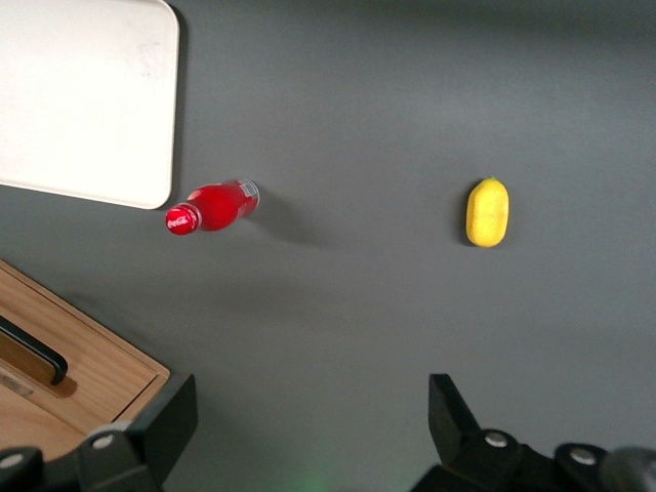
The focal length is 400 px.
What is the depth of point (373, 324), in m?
0.567
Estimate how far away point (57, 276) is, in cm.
58.4
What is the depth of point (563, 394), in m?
0.573
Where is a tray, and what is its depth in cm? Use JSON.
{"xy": [88, 98], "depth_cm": 51.9}
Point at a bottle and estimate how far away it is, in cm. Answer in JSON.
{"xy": [212, 206], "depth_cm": 40.7}
